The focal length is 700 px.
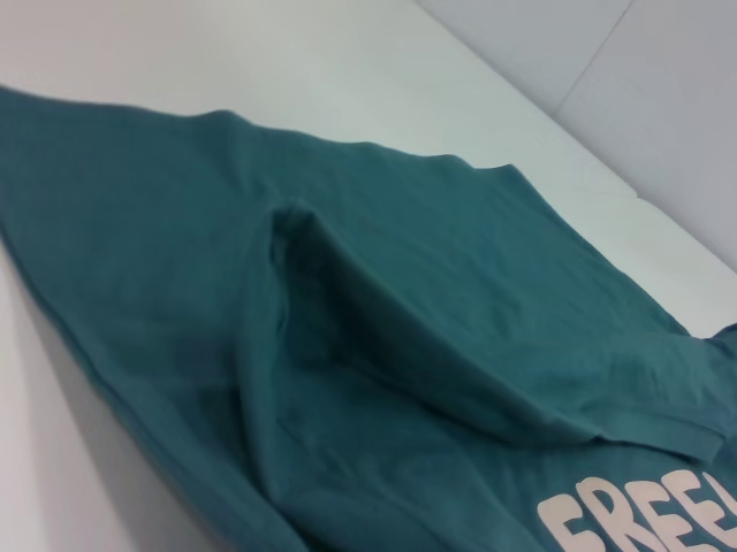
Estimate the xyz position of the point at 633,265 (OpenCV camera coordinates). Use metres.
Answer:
(0.270, -0.016, 0.698)

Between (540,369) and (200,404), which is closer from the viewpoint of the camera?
(200,404)

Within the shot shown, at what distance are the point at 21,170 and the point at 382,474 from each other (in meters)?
0.232

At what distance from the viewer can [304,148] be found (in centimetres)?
53.3

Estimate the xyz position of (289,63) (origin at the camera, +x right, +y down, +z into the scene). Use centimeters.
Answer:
(-6.8, -20.9, 67.5)

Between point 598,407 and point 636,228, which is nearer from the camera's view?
point 598,407

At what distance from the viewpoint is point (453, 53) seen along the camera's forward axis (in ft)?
3.479

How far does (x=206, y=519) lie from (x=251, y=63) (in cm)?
47.1

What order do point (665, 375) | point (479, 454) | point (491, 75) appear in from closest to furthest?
1. point (479, 454)
2. point (665, 375)
3. point (491, 75)

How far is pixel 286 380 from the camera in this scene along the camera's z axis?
1.074ft

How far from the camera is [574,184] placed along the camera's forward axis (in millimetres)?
825

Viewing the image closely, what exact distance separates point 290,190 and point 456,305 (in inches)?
5.32

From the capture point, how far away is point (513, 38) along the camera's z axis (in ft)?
3.587

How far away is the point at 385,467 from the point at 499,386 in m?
0.083

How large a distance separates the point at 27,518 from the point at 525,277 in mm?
397

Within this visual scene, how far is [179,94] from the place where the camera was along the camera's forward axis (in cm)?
50.8

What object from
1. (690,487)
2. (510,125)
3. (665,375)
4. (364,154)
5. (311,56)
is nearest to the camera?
(690,487)

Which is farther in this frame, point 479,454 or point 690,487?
point 690,487

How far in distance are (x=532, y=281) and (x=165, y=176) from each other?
282mm

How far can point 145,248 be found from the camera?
35.0 centimetres

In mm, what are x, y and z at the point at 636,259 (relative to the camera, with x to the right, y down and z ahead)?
(281, -22, 720)

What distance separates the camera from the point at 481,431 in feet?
1.194

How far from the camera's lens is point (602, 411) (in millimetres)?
431
